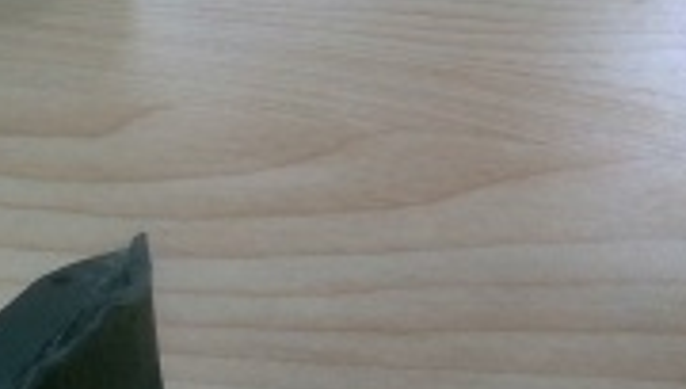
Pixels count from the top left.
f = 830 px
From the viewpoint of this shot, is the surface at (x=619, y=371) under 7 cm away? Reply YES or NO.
NO

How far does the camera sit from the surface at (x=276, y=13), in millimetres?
approximately 225 mm

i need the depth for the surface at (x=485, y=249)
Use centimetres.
approximately 15.5 cm

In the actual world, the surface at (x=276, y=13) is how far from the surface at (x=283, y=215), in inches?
approximately 3.0 in

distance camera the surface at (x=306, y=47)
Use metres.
approximately 0.211 m

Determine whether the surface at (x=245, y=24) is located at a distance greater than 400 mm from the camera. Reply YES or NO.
NO

